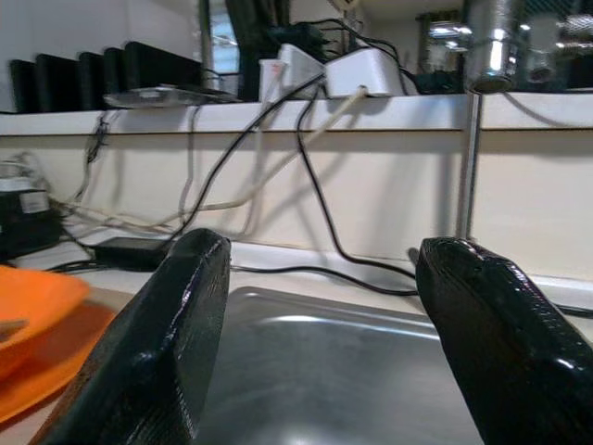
Point (303, 404) is less than 30 inches from camera, true? Return JSON.
=> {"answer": true}
If you measured from the camera, how much farther would point (125, 191) be than point (509, 140)? [inches] Return JSON.
=> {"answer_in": 9.2}
depth of point (389, 159)
[inches] Return JSON.
=> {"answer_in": 17.6}
Depth check: which is nearer the camera, point (310, 205) or point (367, 73)? Return JSON.
=> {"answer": "point (367, 73)"}
the depth at point (511, 343)? [inches] Return JSON.
=> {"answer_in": 2.5}
How far apart are point (389, 159) and point (367, 73) in real space, point to point? [inches] Return JSON.
=> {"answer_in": 4.2}
